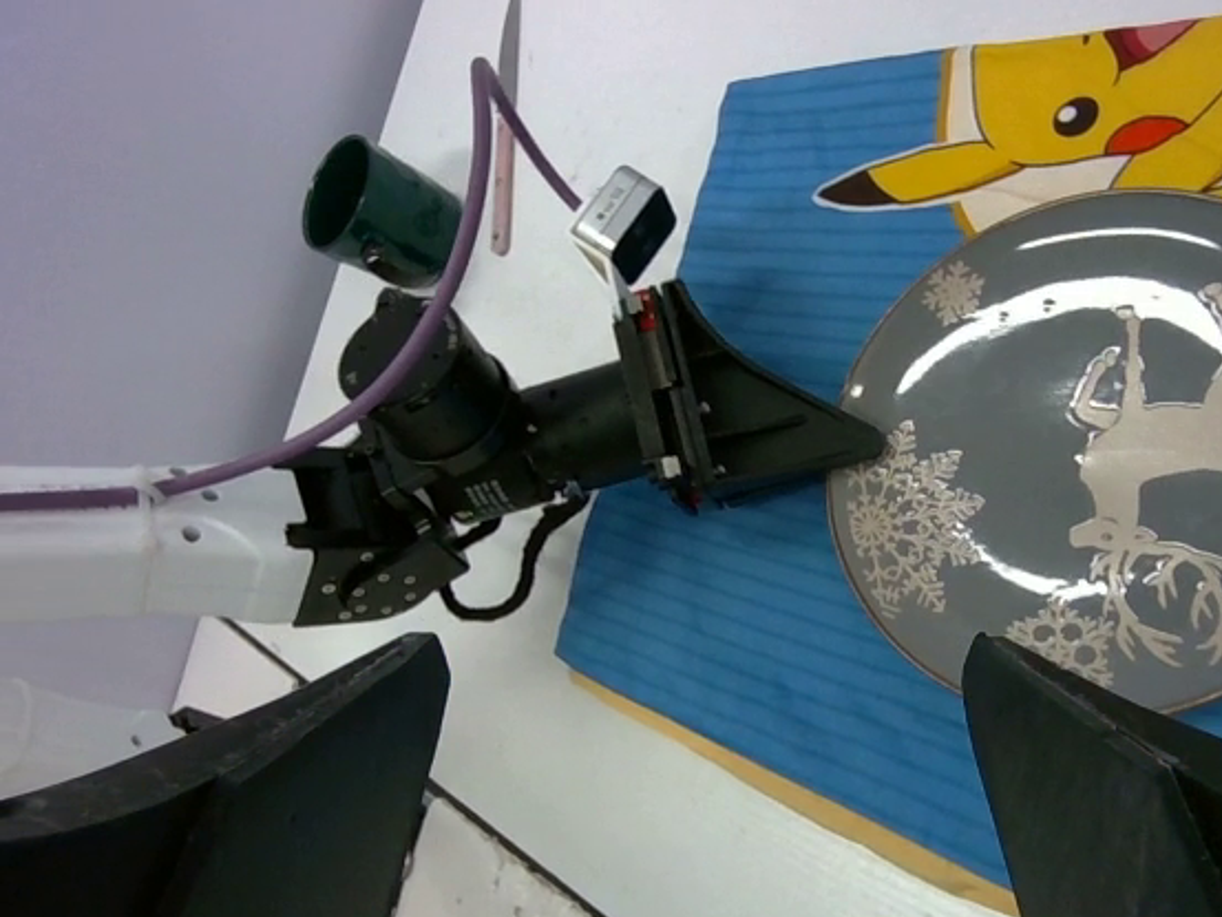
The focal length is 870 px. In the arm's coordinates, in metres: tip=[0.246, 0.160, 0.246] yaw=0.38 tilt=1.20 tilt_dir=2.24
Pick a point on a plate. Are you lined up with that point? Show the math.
Plate: pixel (1136, 396)
Spot straight below the gripper: (1077, 703)
Gap right in the picture ≈ 0.036 m
Gap up in the picture ≈ 0.117 m
Picture right, in the arm's axes = (cos(yaw), sin(yaw)) = (cos(0.38), sin(0.38)) = (0.929, 0.371)
Picture up, in the arm's axes = (-sin(yaw), cos(yaw)) = (-0.371, 0.929)
Move = gap right × picture right + gap up × picture up = 0.036 × (0.929, 0.371) + 0.117 × (-0.371, 0.929) = (-0.010, 0.122) m
Target = tip + move = (0.246, 0.160) + (-0.010, 0.122) = (0.236, 0.282) m
Distance to move = √((-0.010)² + 0.122²) = 0.122 m
Lined up (within 0.02 m)? 0.122 ≥ 0.02, so no
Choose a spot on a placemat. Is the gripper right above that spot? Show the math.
Placemat: pixel (719, 619)
Spot straight below the gripper: (1077, 703)
Gap right in the picture ≈ -0.168 m
Gap up in the picture ≈ 0.048 m
Picture right, in the arm's axes = (cos(yaw), sin(yaw)) = (cos(0.38), sin(0.38)) = (0.929, 0.371)
Picture up, in the arm's axes = (-sin(yaw), cos(yaw)) = (-0.371, 0.929)
Move = gap right × picture right + gap up × picture up = -0.168 × (0.929, 0.371) + 0.048 × (-0.371, 0.929) = (-0.174, -0.018) m
Target = tip + move = (0.246, 0.160) + (-0.174, -0.018) = (0.072, 0.142) m
Distance to move = √((-0.174)² + (-0.018)²) = 0.175 m
Lined up (within 0.02 m)? 0.175 ≥ 0.02, so no
